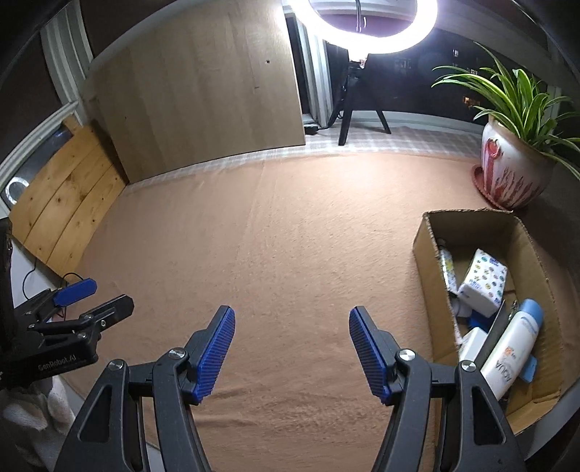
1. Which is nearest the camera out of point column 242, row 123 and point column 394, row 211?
point column 394, row 211
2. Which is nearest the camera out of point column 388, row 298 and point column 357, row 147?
point column 388, row 298
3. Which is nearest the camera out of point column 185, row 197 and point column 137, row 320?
point column 137, row 320
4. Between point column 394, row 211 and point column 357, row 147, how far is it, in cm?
20.6
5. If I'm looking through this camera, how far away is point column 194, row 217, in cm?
38.1
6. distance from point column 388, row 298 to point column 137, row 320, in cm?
35.4
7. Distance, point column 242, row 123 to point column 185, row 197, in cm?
20.9
